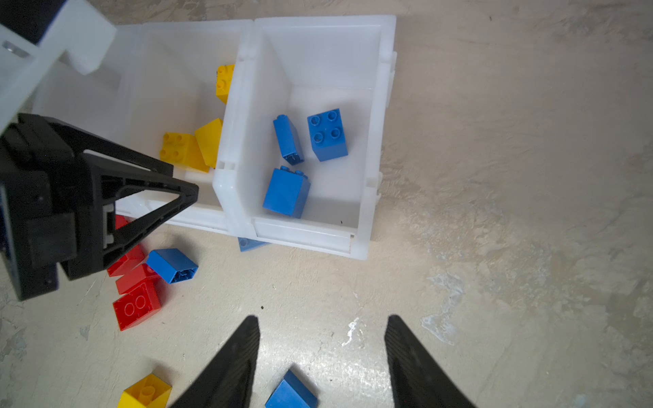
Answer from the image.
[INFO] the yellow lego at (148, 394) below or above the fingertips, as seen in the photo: below
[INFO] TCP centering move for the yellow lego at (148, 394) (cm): 18.0 to the left, then 18.8 down
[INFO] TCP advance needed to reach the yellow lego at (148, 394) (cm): 6.8
